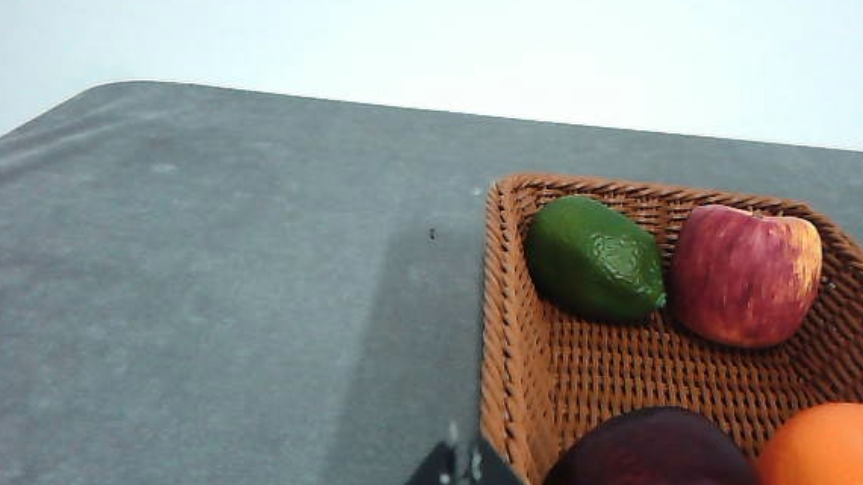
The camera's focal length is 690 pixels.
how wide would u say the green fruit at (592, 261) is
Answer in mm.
80mm
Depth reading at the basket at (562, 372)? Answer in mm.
333mm
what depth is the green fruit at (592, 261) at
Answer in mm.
350mm
